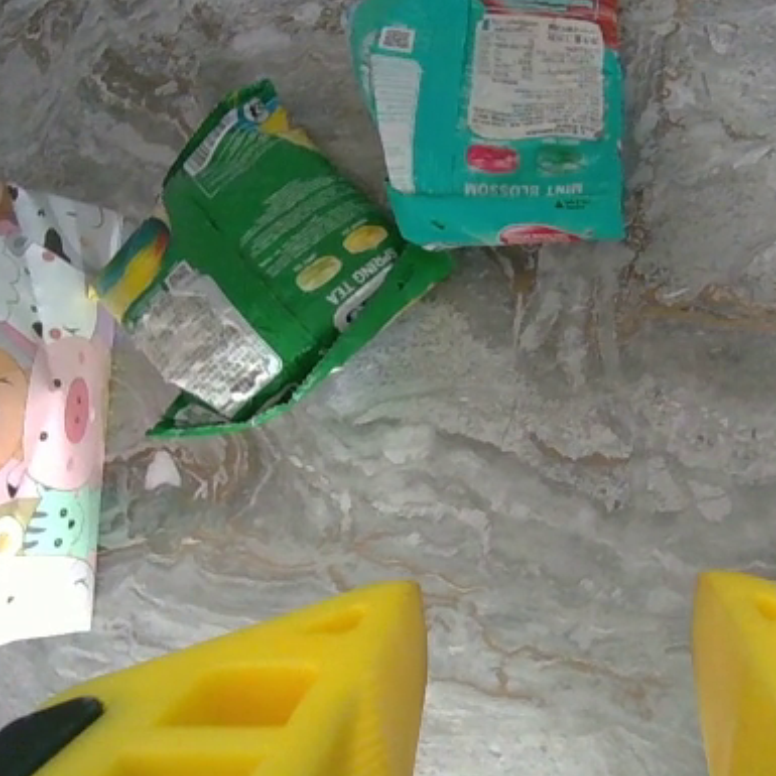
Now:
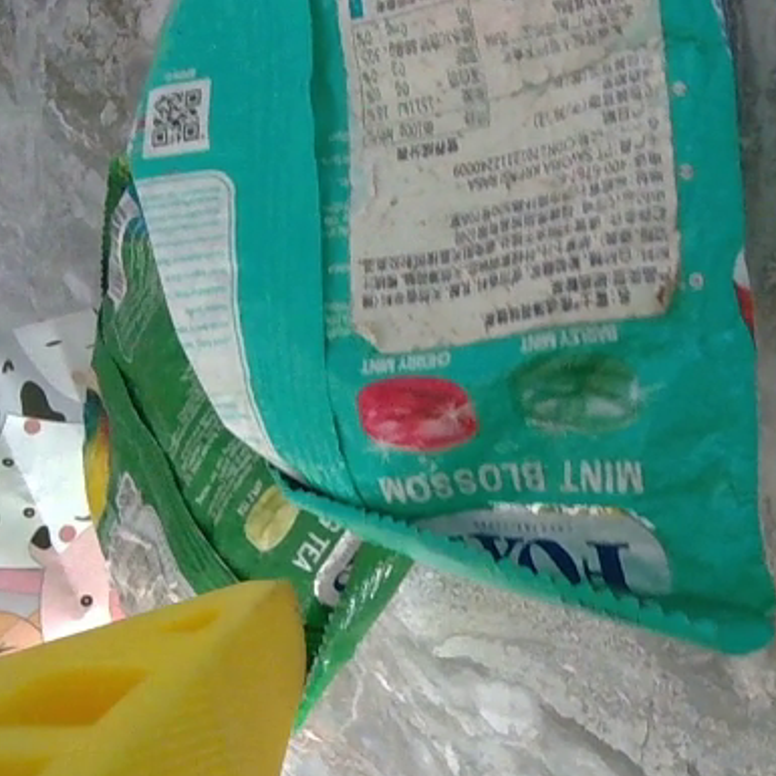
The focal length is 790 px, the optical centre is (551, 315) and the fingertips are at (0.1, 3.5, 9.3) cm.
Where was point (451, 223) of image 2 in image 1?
[512, 105]
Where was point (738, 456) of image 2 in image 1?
[615, 189]
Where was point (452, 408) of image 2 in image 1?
[509, 157]
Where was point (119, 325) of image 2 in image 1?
[202, 180]
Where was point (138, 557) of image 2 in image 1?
[188, 303]
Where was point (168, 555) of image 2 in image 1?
[222, 298]
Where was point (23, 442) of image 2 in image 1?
[38, 264]
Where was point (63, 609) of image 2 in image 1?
[43, 379]
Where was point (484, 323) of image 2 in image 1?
[525, 133]
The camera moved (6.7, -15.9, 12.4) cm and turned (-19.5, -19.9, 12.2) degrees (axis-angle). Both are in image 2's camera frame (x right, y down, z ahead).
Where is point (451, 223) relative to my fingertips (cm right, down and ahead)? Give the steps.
Match in image 1: (512, 105)
Lens distortion: small
Corrected for the turn = (512, 105) rotated by (19.5, 19.9, -12.2) degrees = (724, -257)
Disparity in y = -257 - 223 = -480 px
Pixels from centre = -257 - 315 = -572 px
Depth = (focal length · move down - pixels from centre · move ahead) / disparity = (790 · (-15.9) - (-572) · 12.4) / (-480) = (-12561 - (-7092.8)) / (-480) = -5468.2 / (-480) = 11.4 cm
Right of the camera = (x - centre x) · depth / focal length = (451 - 551) · 11.4 / 790 = -1.4 cm
Down from the camera = (y - centre y) · depth / focal length = (223 - 315) · 11.4 / 790 = -1.3 cm
From the fingertips = (right, down, depth) - fingertips = (-1.4, -1.3, 11.4) - (0.1, 3.5, 9.3) = (-1.5, -4.8, 2.1) cm
Between the fingers? no
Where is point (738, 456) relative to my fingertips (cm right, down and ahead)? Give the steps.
Match in image 1: (615, 189)
Lens distortion: small
Corrected for the turn = (615, 189) rotated by (19.5, 19.9, -12.2) degrees = (872, -192)
Disparity in y = -192 - 456 = -648 px
Pixels from centre = -192 - 315 = -507 px
Depth = (focal length · move down - pixels from centre · move ahead) / disparity = (790 · (-15.9) - (-507) · 12.4) / (-648) = (-12561 - (-6286.8)) / (-648) = -6274.2 / (-648) = 9.7 cm
Right of the camera = (x - centre x) · depth / focal length = (738 - 551) · 9.7 / 790 = 2.3 cm
Down from the camera = (y - centre y) · depth / focal length = (456 - 315) · 9.7 / 790 = 1.7 cm
From the fingertips = (right, down, depth) - fingertips = (2.3, 1.7, 9.7) - (0.1, 3.5, 9.3) = (2.2, -1.8, 0.4) cm
Between the fingers? maybe
